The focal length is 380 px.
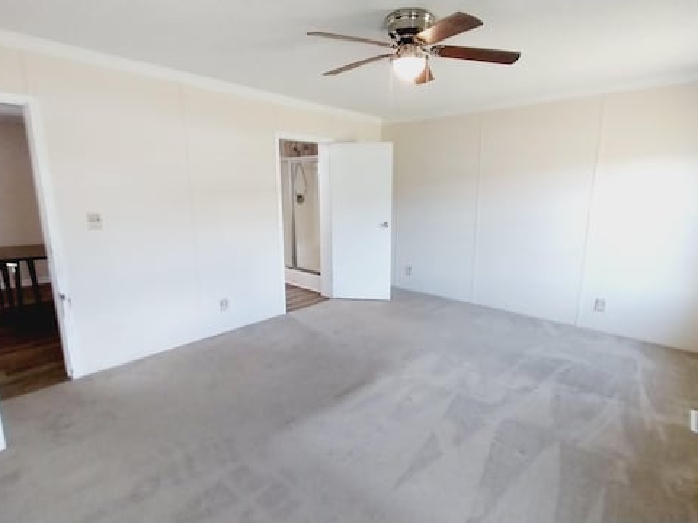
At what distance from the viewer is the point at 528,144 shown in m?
3.98

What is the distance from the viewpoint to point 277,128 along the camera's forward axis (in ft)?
13.5

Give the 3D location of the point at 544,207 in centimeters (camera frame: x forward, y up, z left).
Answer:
(396, 59, -211)

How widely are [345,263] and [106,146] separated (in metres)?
2.79

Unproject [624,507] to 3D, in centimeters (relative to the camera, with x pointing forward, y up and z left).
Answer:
(166, -113, -127)

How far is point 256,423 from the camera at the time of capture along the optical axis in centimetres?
243

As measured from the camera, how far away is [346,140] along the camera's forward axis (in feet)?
16.3

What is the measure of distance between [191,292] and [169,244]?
497mm

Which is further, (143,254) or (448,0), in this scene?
(143,254)

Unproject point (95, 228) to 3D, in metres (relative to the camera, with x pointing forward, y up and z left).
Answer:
(3.07, 0.25, 1.91)

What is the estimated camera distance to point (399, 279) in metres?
5.58

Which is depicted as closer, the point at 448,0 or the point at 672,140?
the point at 448,0

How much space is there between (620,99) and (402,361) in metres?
3.11

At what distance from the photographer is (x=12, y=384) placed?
118 inches

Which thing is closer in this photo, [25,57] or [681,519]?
[681,519]

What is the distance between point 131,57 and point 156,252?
1516 mm

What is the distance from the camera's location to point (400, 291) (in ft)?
17.6

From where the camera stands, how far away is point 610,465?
1920mm

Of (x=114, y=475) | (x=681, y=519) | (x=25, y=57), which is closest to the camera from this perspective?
(x=681, y=519)

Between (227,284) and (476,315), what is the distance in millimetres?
2734

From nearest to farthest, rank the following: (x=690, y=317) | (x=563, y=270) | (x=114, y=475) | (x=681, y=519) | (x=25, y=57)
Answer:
(x=681, y=519), (x=114, y=475), (x=25, y=57), (x=690, y=317), (x=563, y=270)

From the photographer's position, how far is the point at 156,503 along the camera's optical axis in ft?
6.04

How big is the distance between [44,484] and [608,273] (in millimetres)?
4478
